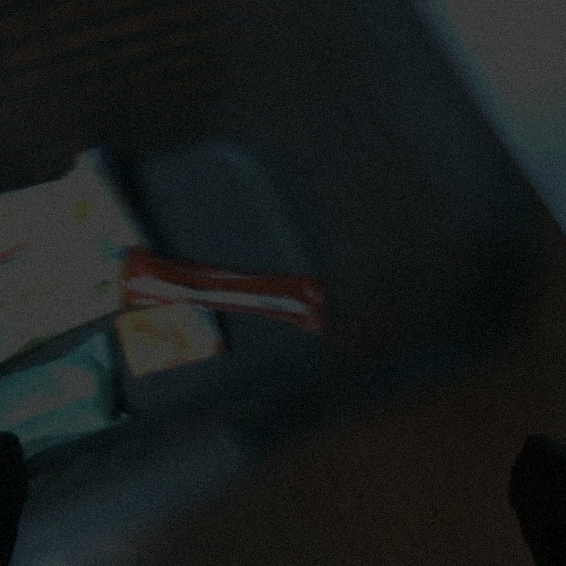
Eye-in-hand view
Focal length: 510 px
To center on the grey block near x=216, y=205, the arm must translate left.
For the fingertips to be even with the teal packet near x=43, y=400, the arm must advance 242 millimeters.
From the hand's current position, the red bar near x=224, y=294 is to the left.
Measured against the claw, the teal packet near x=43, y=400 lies left.
